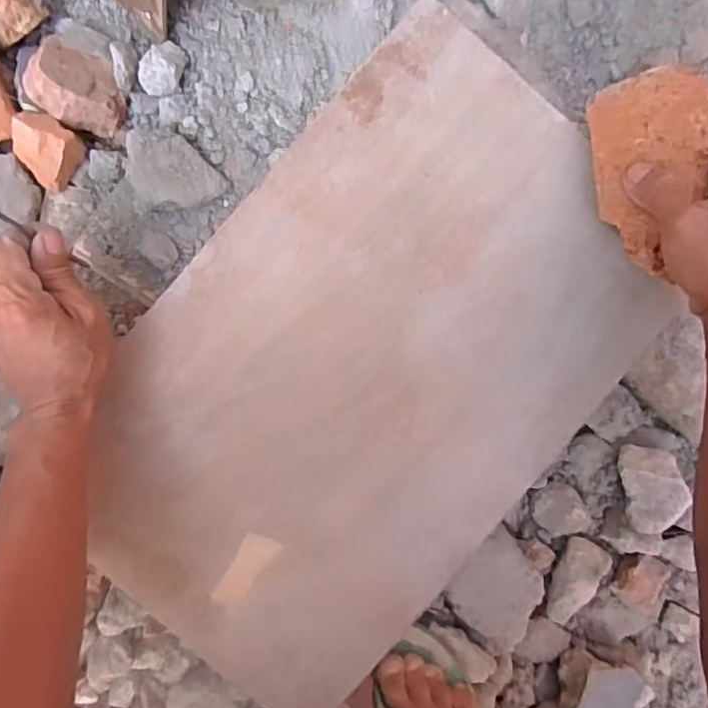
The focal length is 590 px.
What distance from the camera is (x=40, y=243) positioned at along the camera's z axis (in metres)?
0.351

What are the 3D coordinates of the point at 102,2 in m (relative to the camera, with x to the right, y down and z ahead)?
(-0.197, -0.275, 0.437)

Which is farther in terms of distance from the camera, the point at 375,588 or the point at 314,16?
the point at 375,588

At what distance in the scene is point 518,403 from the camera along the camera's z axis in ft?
1.489

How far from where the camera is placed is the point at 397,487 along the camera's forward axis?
458 millimetres

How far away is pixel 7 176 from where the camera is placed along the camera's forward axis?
1.441ft

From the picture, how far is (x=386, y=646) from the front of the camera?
47.4 centimetres

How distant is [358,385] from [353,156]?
168 millimetres

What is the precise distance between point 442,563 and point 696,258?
27.8 cm

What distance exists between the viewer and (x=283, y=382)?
439mm

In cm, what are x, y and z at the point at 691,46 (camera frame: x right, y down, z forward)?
(26.7, -24.5, 47.1)

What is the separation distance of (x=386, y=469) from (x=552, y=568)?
7.26 inches

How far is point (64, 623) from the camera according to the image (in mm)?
327

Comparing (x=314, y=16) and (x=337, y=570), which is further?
(x=337, y=570)

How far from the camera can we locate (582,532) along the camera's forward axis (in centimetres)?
51.8

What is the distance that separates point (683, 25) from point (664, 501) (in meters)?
0.381

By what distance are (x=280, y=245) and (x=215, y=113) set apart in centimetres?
11.9

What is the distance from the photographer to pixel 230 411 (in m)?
0.437

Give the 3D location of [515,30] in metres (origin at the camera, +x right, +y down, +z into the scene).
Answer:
(0.127, -0.256, 0.460)

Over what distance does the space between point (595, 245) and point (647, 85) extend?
0.369 feet
